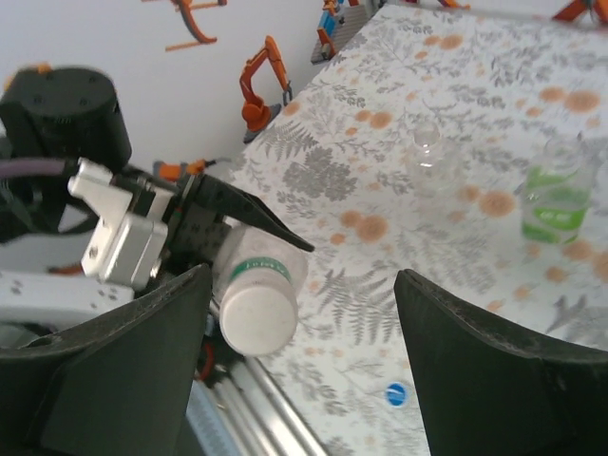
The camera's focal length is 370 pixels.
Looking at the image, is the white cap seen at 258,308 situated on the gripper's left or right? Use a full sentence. From the hand's current position, the white cap seen at 258,308 is to the left.
